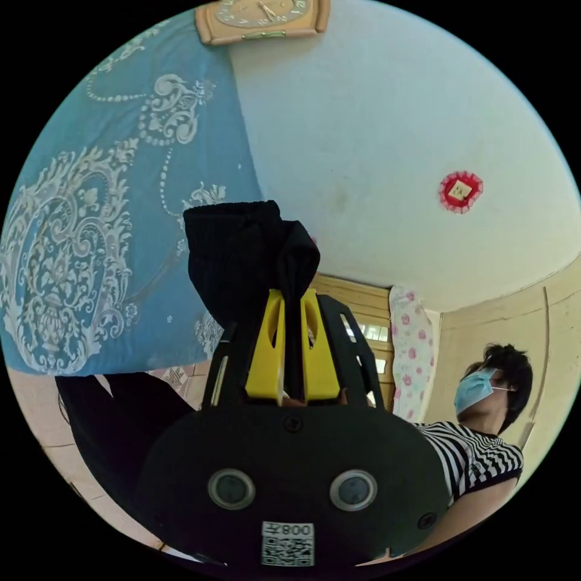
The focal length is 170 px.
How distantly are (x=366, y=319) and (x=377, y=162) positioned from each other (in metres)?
1.70

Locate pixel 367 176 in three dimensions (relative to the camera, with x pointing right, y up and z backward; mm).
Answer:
(386, 625, -719)

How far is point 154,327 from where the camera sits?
0.44m

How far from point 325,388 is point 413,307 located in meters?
2.46

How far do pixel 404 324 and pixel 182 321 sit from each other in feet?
7.55

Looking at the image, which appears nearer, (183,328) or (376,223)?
(183,328)

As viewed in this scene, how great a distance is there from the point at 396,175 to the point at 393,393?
2253mm

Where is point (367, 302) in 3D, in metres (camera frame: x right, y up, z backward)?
(0.914, -0.085, -1.992)

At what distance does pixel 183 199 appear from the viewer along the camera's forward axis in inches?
17.25

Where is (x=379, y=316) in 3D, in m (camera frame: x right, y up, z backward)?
(1.066, -0.257, -1.950)

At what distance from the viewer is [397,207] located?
0.84 meters

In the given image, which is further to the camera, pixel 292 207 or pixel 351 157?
pixel 292 207

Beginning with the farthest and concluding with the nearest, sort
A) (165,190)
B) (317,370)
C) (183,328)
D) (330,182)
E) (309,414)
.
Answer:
(330,182) → (183,328) → (165,190) → (317,370) → (309,414)

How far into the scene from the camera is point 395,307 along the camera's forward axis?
1.96m

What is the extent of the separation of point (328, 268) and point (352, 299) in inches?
19.56

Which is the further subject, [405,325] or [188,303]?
[405,325]

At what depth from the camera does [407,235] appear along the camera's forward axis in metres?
1.05

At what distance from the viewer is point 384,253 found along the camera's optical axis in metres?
1.35

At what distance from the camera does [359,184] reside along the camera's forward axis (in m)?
0.79

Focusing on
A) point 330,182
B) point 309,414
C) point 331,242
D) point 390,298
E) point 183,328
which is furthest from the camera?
point 390,298

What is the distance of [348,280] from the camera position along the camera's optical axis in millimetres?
2103

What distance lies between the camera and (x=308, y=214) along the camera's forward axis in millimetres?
1143

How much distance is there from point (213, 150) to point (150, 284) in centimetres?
53.3
